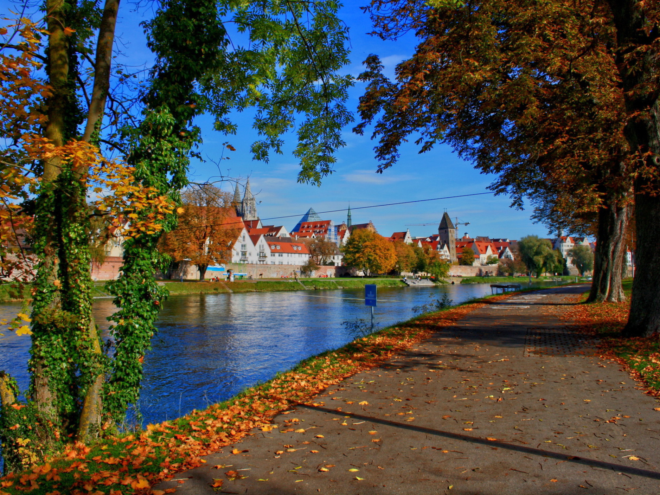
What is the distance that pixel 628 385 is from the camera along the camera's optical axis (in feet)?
22.2

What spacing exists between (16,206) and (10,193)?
0.26m

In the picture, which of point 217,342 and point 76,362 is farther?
point 217,342

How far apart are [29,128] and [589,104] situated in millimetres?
15551

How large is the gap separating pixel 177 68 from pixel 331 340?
1210 centimetres

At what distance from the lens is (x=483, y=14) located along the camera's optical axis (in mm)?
9654

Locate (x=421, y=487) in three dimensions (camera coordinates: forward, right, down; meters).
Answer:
(3.79, 0.84, 2.20)

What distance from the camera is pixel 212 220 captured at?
4954 centimetres

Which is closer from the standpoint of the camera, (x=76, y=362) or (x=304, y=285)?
(x=76, y=362)

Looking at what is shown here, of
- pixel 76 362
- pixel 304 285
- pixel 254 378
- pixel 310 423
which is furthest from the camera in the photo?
pixel 304 285

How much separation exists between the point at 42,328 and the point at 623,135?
16.1m

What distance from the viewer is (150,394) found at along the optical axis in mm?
10068

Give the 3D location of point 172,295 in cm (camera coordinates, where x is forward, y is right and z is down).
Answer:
(4427, -1680, 518)

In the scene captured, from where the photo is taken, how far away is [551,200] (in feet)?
87.2

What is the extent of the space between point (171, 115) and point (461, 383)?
23.1 feet

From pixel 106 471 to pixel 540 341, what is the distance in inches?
408

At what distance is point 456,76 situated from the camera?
10.00 meters

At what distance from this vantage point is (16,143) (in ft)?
18.2

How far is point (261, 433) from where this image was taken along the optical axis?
5202 millimetres

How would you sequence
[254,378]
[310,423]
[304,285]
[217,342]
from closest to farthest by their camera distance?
1. [310,423]
2. [254,378]
3. [217,342]
4. [304,285]

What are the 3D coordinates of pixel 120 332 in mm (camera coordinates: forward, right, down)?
(7586, -3844, 1557)

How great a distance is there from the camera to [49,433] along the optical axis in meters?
6.72

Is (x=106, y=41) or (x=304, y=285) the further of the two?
(x=304, y=285)
